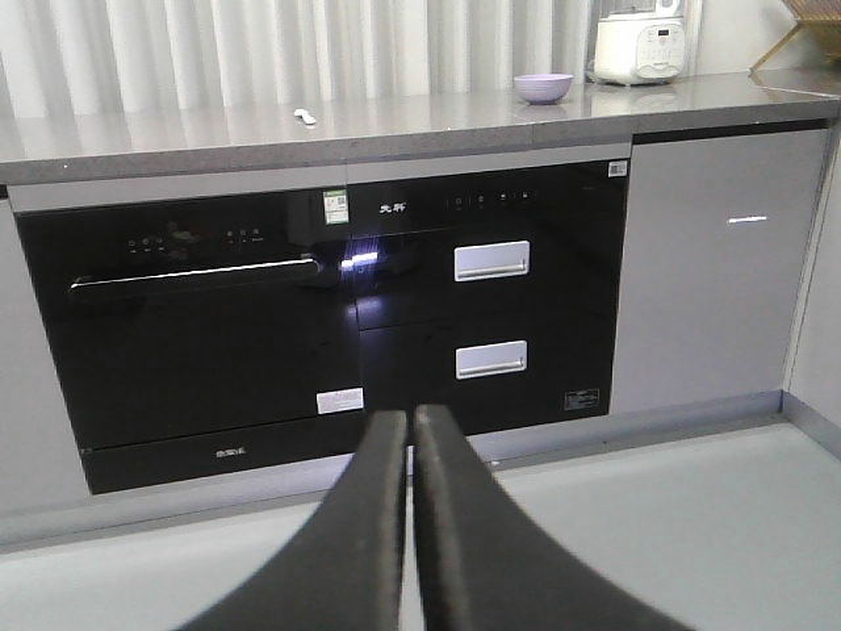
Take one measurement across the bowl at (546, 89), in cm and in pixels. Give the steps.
Real span ≈ 11.5 cm
Edge pixels: (515, 89), (568, 89)
Span in the image = 568 − 515 = 53 px
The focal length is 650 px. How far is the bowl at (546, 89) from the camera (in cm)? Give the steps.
Distance = focal length × real span ÷ span in the image = 650 × 11.5 ÷ 53 = 141.0 cm
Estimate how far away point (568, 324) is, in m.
1.451
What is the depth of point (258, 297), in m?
1.275
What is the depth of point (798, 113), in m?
1.345
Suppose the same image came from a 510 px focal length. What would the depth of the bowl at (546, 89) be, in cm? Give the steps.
Distance = focal length × real span ÷ span in the image = 510 × 11.5 ÷ 53 = 110.7 cm
